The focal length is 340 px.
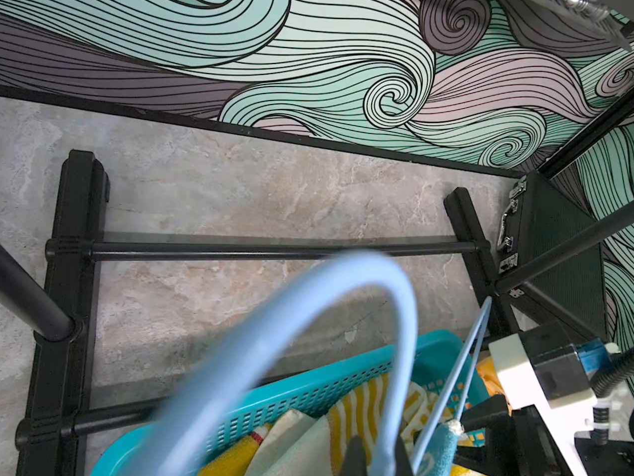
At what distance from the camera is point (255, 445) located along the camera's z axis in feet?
1.056

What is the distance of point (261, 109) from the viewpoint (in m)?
0.575

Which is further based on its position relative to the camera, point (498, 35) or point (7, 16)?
point (498, 35)

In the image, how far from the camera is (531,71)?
55.7 cm

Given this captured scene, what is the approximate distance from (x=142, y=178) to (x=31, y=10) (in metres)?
0.195

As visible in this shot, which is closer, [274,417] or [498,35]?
[274,417]

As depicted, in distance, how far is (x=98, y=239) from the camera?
1.325 ft

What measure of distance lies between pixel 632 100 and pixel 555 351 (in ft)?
2.407

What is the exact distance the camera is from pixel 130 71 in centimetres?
51.2

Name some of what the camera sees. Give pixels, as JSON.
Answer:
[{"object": "pale-blue hanger", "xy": [402, 366]}]

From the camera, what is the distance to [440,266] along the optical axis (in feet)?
1.798

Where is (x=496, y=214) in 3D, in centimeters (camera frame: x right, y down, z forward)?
(37.6, -4.7, 65.0)

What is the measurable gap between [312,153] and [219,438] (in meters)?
0.410

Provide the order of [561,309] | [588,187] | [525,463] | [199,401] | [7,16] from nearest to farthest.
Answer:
[199,401] < [525,463] < [7,16] < [561,309] < [588,187]

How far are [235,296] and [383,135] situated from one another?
40.1 centimetres

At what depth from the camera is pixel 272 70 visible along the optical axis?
52.8cm

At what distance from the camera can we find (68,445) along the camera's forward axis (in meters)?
0.313

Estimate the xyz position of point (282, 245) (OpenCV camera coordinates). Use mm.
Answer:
(-42, 10, 461)
